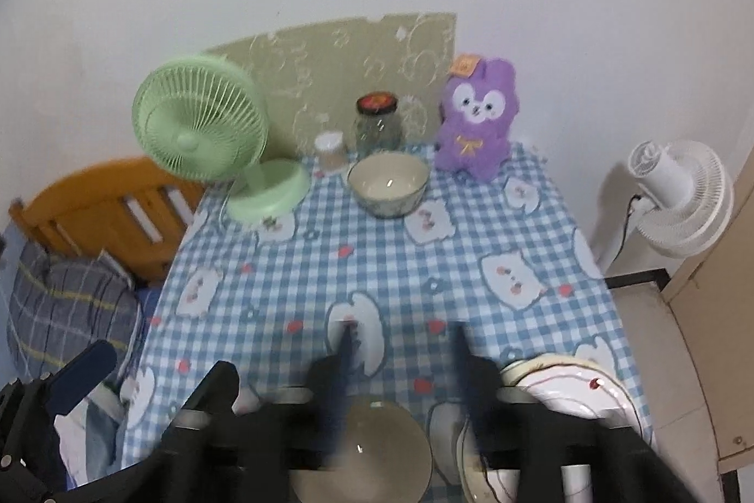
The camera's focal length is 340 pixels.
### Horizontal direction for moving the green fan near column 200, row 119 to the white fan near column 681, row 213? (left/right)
right

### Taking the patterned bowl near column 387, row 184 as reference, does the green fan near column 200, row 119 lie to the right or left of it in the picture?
left

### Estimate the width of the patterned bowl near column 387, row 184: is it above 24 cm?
no

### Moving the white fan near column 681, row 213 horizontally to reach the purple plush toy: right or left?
left

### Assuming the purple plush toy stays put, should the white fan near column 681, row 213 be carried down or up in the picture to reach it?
up

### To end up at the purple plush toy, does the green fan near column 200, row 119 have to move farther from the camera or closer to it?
farther

